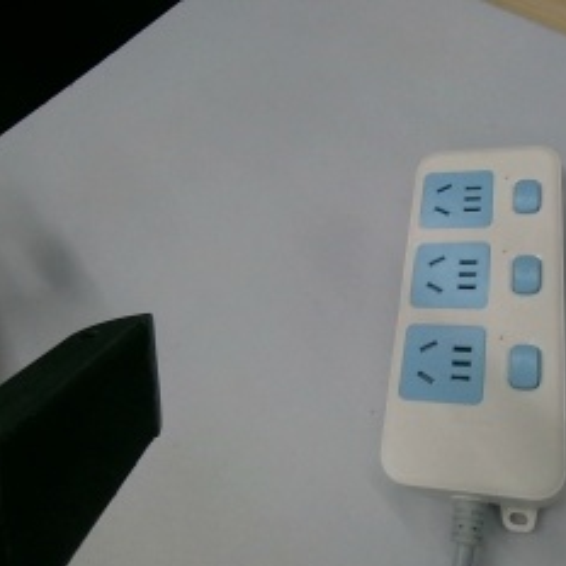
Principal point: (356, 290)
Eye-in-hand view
Question: Estimate the camera-relative 3D coordinates of the blue switch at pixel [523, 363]. Units: cm. Axes: x right, y down, z forward.
Answer: (6.7, 2.9, 21.0)

Question: How is the white power strip positioned relative to the camera? Give its x, y, z in cm, where the axes are x right, y down, z forward.
Answer: (4.7, 5.4, 20.4)

